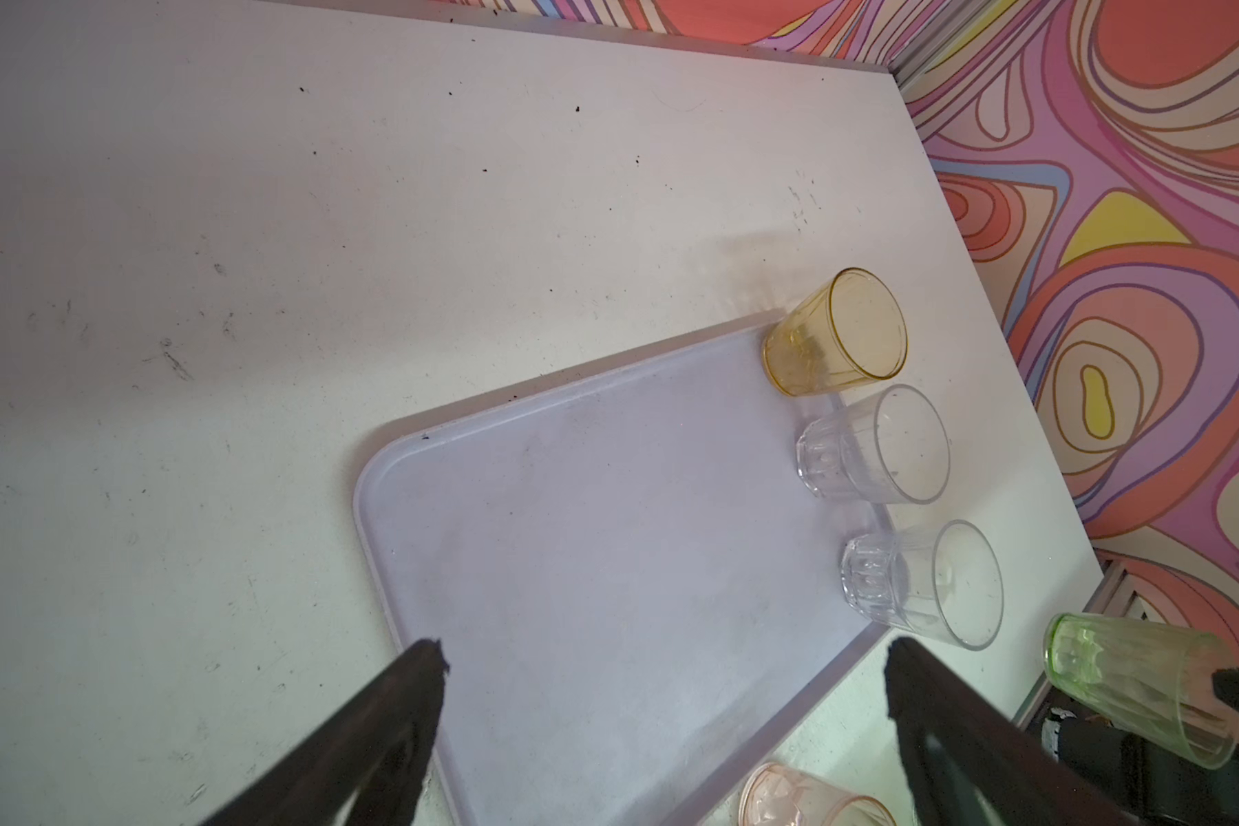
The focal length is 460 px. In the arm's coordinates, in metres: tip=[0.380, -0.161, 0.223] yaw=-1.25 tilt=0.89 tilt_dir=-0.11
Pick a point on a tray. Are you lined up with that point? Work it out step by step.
Tray: at (599, 531)
Spot straight below the gripper: (496, 604)
Gap right in the image ≈ 0.061 m
Gap up in the image ≈ 0.040 m
Image right, in the arm's axes = (cos(yaw), sin(yaw)) = (cos(-1.25), sin(-1.25)) = (0.315, -0.949)
Image up, in the arm's axes = (-sin(yaw), cos(yaw)) = (0.949, 0.315)
Move = gap right * image right + gap up * image up = 0.061 * (0.315, -0.949) + 0.040 * (0.949, 0.315) = (0.057, -0.045) m
Goal = tip + move = (0.380, -0.161) + (0.057, -0.045) = (0.437, -0.206) m
Length of the move = sqrt(0.057^2 + (-0.045)^2) = 0.073 m
Lined up (within 0.02 m)? 0.073 >= 0.02, so no
